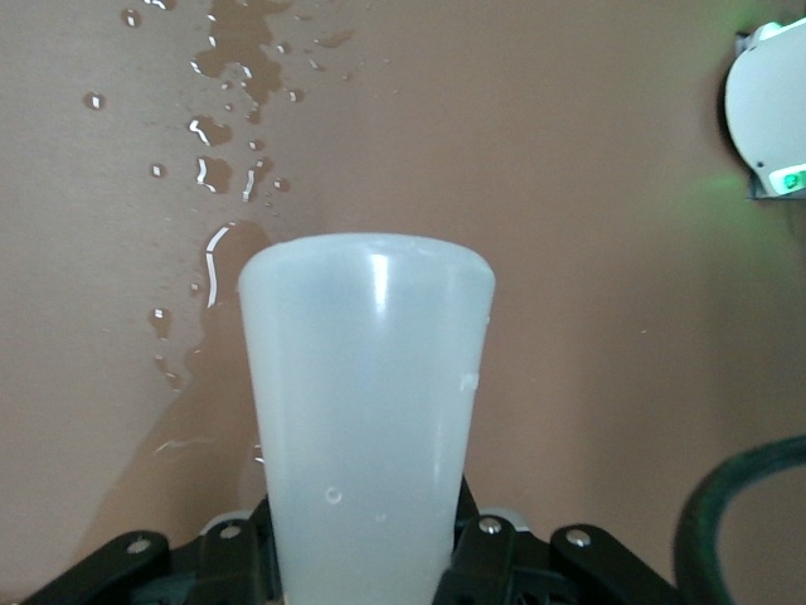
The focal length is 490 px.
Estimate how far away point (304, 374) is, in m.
0.10
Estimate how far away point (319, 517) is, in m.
0.10
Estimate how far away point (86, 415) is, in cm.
29.7
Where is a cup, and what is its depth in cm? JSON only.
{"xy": [365, 324], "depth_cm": 10.1}
